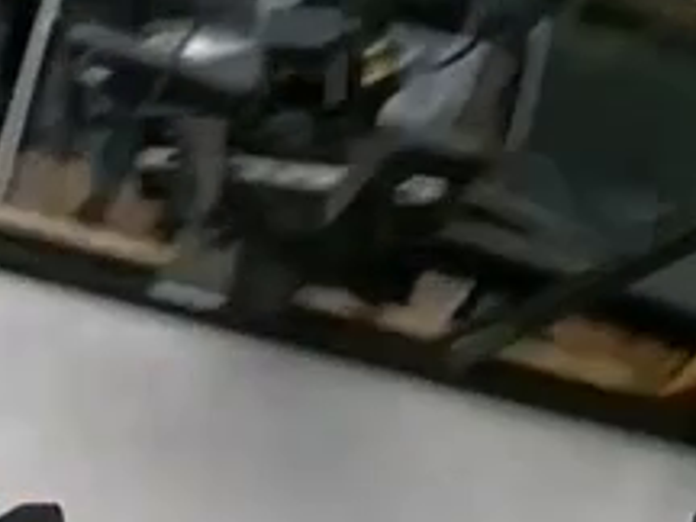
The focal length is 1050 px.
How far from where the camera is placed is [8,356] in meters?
0.589

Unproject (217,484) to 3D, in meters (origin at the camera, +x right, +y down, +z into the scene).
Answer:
(-0.067, 0.115, 0.523)

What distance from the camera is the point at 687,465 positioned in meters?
0.736

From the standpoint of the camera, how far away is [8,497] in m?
0.455

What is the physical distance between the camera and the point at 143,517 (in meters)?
0.473

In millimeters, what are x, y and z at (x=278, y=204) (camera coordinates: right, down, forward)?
(-39, -30, 575)

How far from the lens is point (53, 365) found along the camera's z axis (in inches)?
23.33

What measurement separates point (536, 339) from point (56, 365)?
1.329 ft

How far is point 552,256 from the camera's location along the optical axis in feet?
3.258

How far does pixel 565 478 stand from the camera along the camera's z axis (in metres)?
0.652

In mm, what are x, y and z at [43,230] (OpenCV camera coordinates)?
(-233, -23, 785)

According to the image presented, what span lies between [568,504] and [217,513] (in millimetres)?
230

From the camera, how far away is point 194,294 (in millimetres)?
759

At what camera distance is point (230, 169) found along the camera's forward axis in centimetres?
58.1
